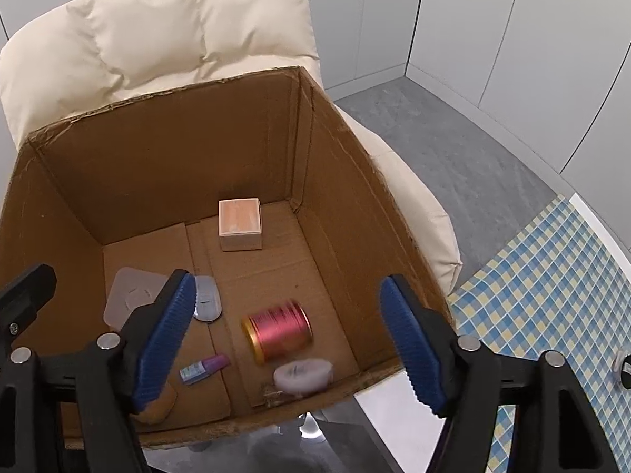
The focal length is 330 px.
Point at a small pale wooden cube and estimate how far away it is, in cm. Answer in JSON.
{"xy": [240, 224], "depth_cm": 38.5}
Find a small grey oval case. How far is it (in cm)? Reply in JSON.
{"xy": [207, 305], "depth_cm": 35.1}
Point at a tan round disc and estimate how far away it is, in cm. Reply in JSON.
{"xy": [158, 408], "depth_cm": 27.3}
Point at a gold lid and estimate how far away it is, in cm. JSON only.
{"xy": [252, 340], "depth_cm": 30.0}
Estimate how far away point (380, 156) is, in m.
0.373
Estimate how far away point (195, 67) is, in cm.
48.1
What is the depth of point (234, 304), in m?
0.368
